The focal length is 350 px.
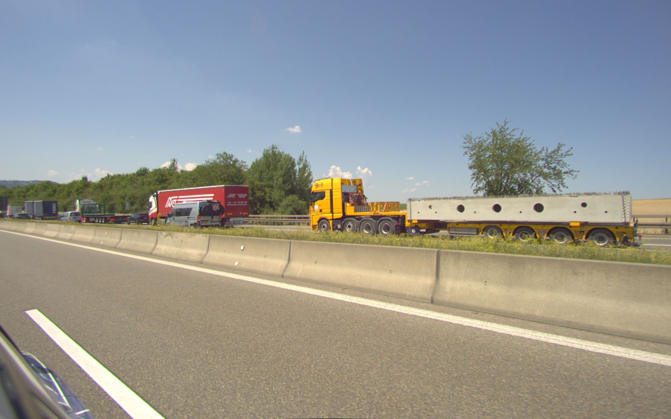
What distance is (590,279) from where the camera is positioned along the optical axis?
4.33m

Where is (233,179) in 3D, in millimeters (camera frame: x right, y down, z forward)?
(-19208, -5475, 69172)

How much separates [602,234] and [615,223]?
1.83 m

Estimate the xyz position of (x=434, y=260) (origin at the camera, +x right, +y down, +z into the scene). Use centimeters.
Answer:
(169, 82, 563)

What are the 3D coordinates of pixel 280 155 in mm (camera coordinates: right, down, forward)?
(-9686, -9881, 67730)

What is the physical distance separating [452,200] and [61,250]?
58.6 feet

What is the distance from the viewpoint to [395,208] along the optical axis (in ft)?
72.3

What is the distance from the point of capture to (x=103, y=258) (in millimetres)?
11869

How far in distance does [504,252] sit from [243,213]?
29.2m

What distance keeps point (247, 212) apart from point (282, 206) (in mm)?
26289

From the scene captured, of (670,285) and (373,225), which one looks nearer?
(670,285)

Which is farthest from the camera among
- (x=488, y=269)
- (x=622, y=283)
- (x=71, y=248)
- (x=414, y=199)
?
(x=414, y=199)

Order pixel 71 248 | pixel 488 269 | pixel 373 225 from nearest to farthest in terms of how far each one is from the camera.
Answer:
pixel 488 269 < pixel 71 248 < pixel 373 225

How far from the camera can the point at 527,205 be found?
15305 millimetres

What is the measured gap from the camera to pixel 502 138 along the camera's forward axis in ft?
101

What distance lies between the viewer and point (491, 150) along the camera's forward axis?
96.8 ft

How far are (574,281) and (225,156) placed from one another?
63.2m

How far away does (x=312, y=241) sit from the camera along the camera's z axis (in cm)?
743

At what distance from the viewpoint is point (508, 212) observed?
15.8 metres

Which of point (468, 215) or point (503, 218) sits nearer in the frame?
point (503, 218)

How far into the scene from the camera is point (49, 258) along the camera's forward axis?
12.2 m

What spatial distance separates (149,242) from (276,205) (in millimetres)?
47915

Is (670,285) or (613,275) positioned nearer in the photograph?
(670,285)
